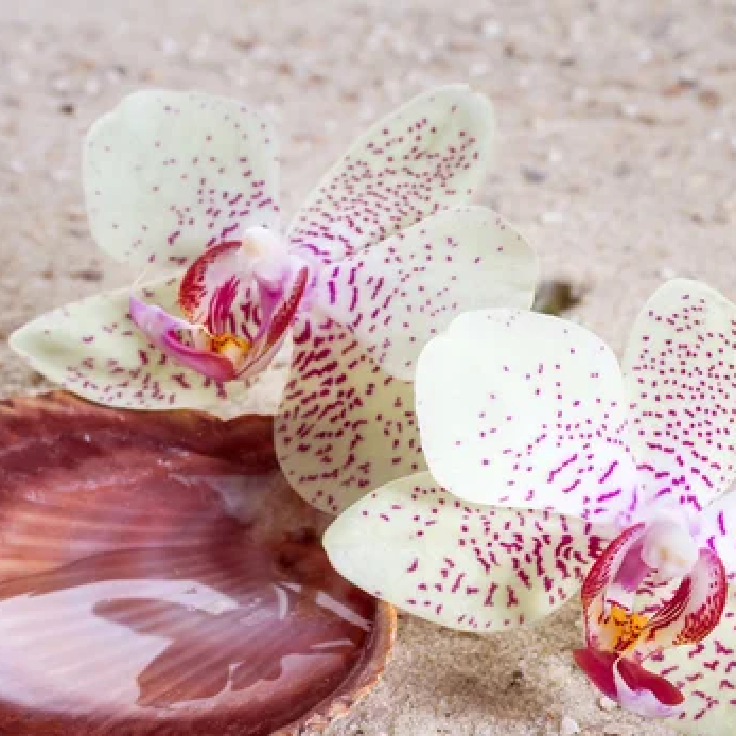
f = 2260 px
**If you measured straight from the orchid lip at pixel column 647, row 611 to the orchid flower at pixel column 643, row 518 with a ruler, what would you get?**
approx. 1.4 centimetres

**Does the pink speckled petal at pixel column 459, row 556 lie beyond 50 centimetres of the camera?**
no

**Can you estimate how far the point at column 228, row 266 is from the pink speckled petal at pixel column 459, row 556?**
approx. 6.4 centimetres

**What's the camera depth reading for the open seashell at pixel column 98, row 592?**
approx. 35.9 centimetres

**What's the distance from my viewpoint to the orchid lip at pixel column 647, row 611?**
approx. 33.3 centimetres

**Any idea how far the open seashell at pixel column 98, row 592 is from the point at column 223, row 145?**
approx. 7.6 centimetres

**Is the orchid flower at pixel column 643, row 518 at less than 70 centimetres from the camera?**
yes

